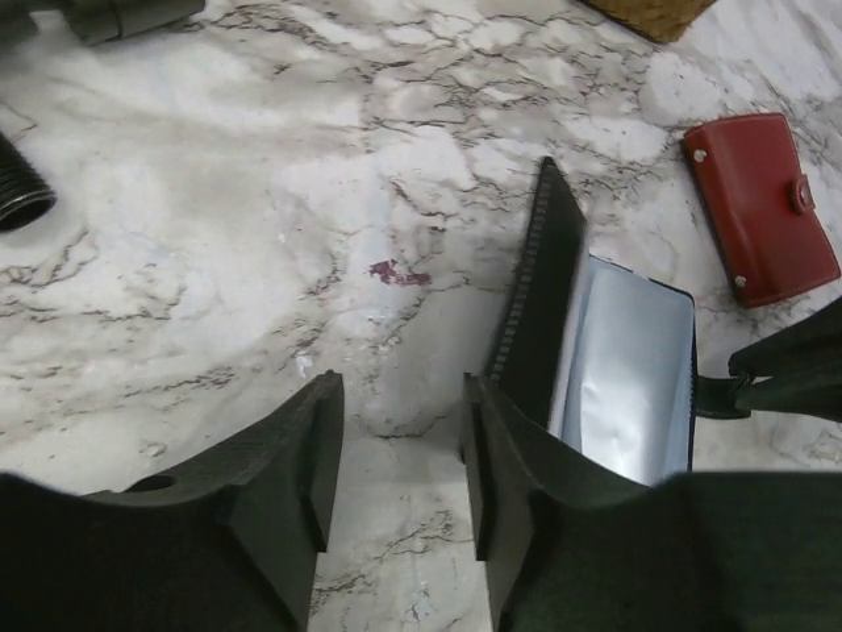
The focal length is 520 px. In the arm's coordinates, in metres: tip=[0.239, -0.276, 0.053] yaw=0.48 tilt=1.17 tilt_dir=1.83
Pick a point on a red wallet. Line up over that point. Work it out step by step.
Red wallet: pixel (776, 253)
Spot straight below the gripper: (354, 399)
Offset right in the picture ≈ 0.229 m
Offset up in the picture ≈ 0.087 m
Picture right, in the arm's axes = (cos(yaw), sin(yaw)) = (cos(0.48), sin(0.48)) = (0.887, 0.462)
Picture up, in the arm's axes = (-sin(yaw), cos(yaw)) = (-0.462, 0.887)
Move = offset right * picture right + offset up * picture up = 0.229 * (0.887, 0.462) + 0.087 * (-0.462, 0.887) = (0.163, 0.183) m
Goal = tip + move = (0.239, -0.276) + (0.163, 0.183) = (0.402, -0.093) m
Length of the move = sqrt(0.163^2 + 0.183^2) = 0.245 m
Lined up to begin with (within 0.02 m)? 0.245 >= 0.02, so no
